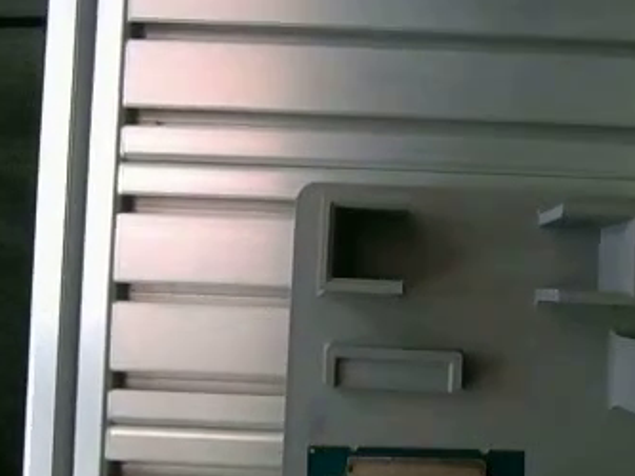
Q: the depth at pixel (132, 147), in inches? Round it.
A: Looks like 14 in.
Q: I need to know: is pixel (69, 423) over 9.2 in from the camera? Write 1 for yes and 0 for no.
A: 1
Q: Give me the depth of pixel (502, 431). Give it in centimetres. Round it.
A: 32 cm or so.
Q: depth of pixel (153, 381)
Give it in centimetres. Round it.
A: Its depth is about 35 cm.
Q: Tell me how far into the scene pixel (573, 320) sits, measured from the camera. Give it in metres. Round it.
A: Maybe 0.33 m.
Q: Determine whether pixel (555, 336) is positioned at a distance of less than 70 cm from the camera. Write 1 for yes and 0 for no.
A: 1
